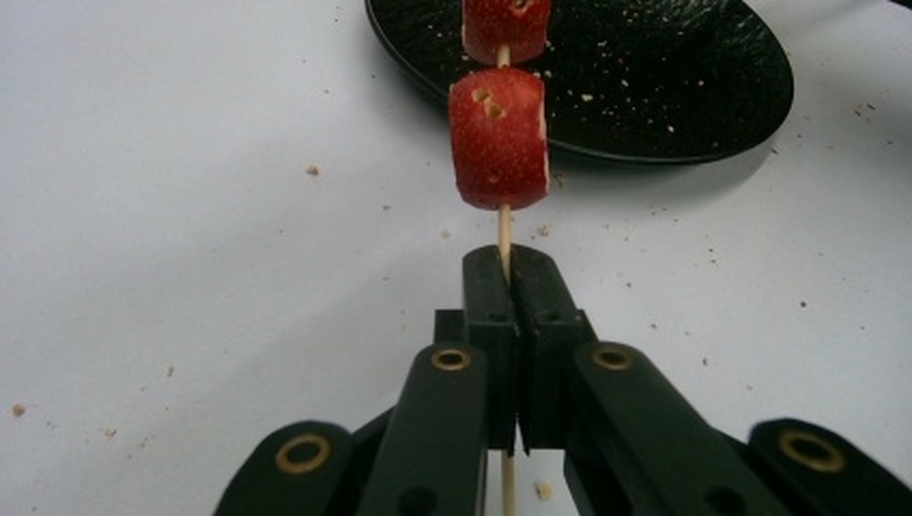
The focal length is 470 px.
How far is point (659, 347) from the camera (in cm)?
15.4
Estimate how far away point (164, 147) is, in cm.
17.3
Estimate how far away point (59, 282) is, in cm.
13.9
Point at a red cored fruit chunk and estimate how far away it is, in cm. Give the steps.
Pixel: (497, 140)
Edge pixels: (494, 69), (502, 202)
Size in the image = √((502 − 494)² + (202 − 69)²) = 133 px
Physical size ≈ 2.5 cm
Distance = focal length × physical size / size in the image = 470 × 2.5 / 133 = 8.8 cm
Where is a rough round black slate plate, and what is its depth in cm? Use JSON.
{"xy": [663, 72], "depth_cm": 23.0}
